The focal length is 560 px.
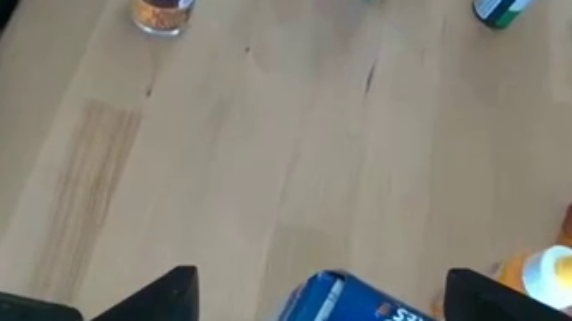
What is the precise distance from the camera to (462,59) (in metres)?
0.430

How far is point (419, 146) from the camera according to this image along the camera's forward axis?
383 millimetres

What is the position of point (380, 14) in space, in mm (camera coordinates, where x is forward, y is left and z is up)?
(429, -71, 109)

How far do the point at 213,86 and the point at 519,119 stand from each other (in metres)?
0.227

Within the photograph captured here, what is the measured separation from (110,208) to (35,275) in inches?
2.08

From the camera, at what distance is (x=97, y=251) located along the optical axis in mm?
296

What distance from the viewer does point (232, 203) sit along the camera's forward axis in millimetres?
329

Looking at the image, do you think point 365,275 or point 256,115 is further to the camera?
point 256,115

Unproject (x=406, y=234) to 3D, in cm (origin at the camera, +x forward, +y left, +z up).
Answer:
(34.9, -7.5, -4.7)

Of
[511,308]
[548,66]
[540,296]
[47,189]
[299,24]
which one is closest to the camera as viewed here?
[511,308]

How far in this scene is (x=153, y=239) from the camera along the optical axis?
30.7 centimetres

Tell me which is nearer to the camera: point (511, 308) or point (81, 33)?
point (511, 308)

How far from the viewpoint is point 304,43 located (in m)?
0.397

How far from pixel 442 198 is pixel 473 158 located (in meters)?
0.043

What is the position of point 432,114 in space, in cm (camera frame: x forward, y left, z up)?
(39.8, -10.2, 3.2)

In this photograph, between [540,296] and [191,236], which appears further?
[191,236]

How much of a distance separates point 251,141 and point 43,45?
0.141 m

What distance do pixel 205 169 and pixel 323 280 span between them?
0.160 metres

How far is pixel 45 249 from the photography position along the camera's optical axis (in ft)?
0.951

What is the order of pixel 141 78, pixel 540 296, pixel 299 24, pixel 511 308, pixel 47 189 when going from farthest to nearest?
1. pixel 299 24
2. pixel 141 78
3. pixel 47 189
4. pixel 540 296
5. pixel 511 308

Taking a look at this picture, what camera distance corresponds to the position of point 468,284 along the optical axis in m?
0.097

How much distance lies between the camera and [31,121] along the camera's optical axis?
32.1cm

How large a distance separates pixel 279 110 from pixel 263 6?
8.6 centimetres
